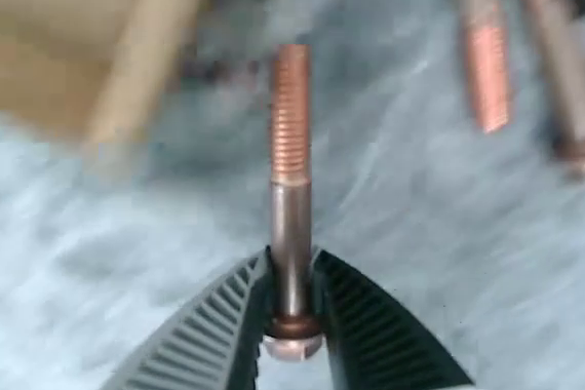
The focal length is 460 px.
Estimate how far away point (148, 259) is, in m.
0.146
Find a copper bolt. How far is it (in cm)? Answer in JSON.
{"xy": [479, 2], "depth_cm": 11.1}
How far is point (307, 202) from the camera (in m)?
0.120
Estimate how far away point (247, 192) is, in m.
0.135
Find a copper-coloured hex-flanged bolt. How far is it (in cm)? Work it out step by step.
Pixel: (295, 332)
Edge pixels: (293, 44), (293, 359)
Size in the image = 359 − 44 = 315 px
Physical size ≈ 7.9 cm
Distance from the camera = focal length × physical size / size in the image = 460 × 7.9 / 315 = 11.5 cm
